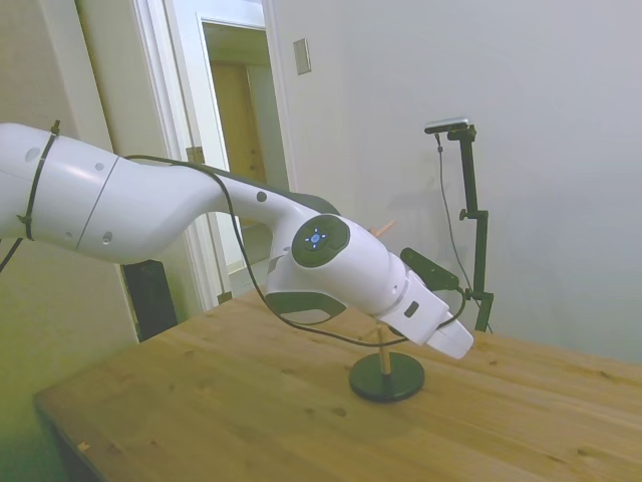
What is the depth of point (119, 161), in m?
0.389
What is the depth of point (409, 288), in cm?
49.3
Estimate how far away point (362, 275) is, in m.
0.437
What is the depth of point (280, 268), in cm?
48.1
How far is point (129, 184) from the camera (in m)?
0.380
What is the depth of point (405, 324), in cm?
48.2
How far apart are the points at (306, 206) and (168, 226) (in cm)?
19.7
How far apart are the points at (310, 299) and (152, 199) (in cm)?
20.5
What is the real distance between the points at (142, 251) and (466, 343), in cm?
40.4
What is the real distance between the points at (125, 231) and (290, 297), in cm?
19.6
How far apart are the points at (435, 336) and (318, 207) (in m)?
0.229
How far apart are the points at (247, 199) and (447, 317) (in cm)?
29.3
